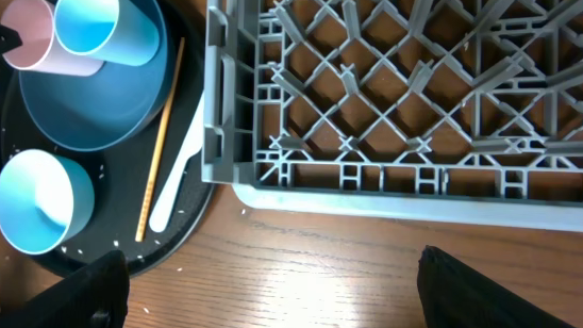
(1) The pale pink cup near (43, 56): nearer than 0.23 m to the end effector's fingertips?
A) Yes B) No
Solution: B)
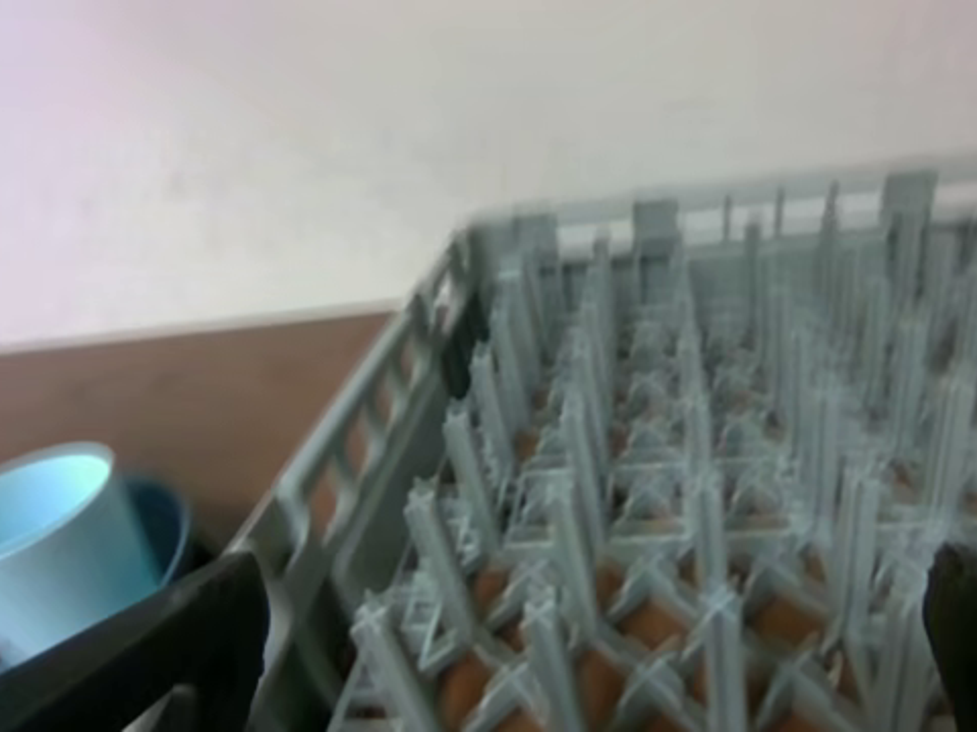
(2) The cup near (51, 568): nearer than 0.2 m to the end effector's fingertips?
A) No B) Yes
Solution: A)
